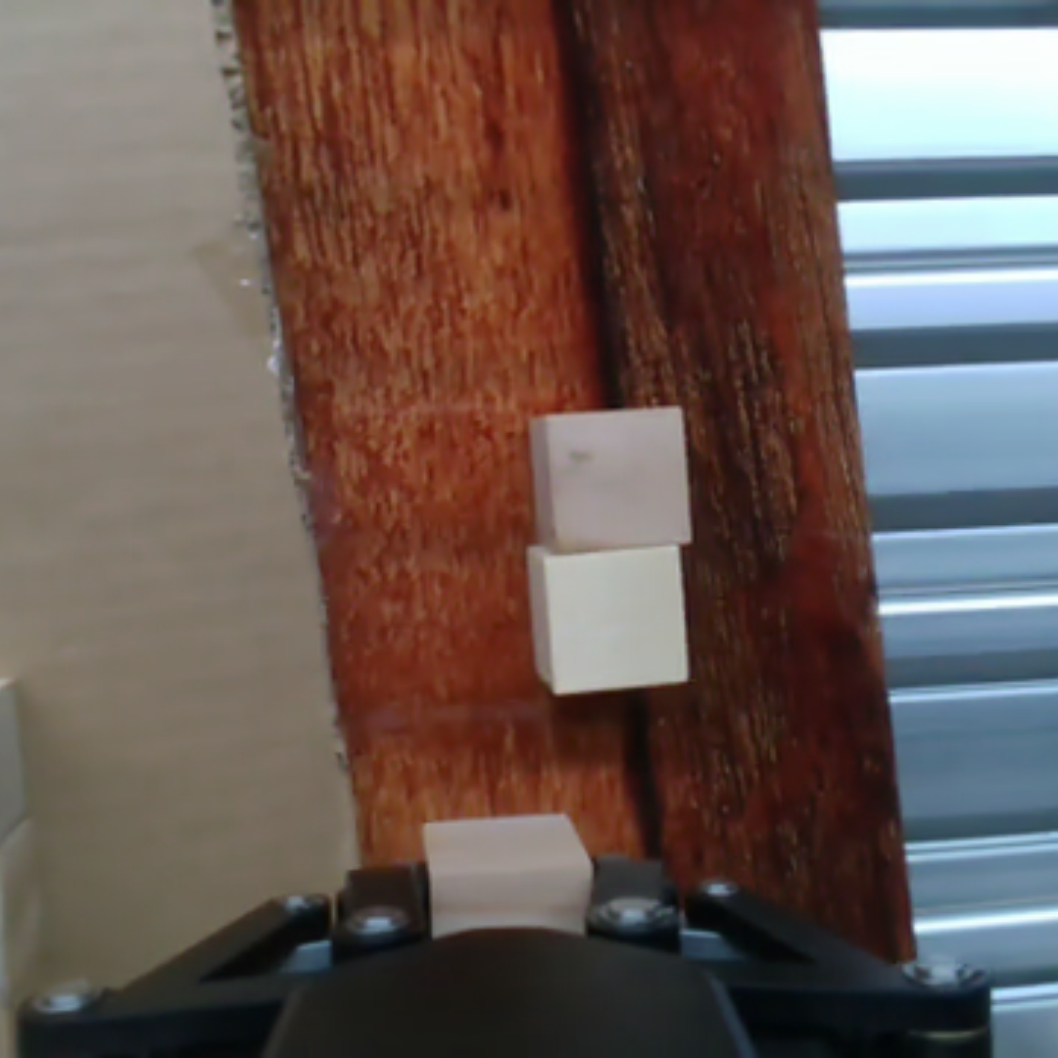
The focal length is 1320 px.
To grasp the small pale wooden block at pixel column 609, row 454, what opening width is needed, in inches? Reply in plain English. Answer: The small pale wooden block at pixel column 609, row 454: about 1.3 inches.
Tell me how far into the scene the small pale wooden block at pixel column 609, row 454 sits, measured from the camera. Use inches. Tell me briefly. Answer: Maybe 11.1 inches.
